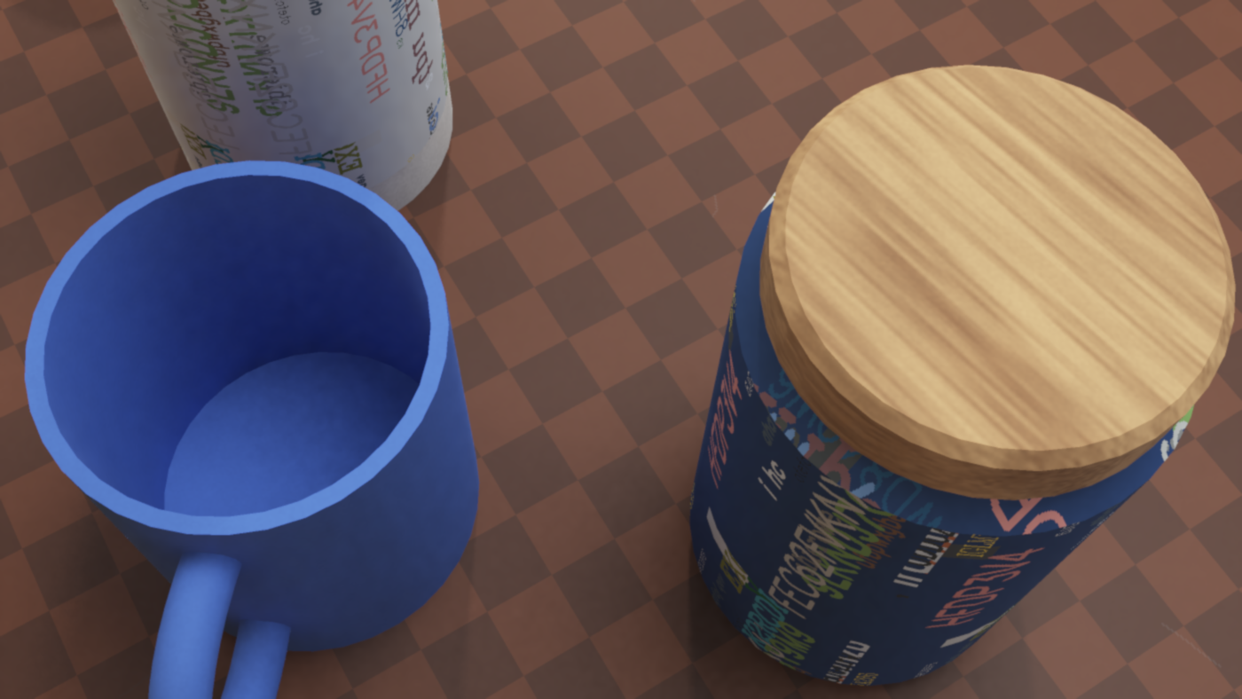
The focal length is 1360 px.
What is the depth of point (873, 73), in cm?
35.0
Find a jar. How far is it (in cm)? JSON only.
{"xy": [948, 365], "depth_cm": 17.8}
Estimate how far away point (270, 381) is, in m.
0.303
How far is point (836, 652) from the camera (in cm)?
25.5
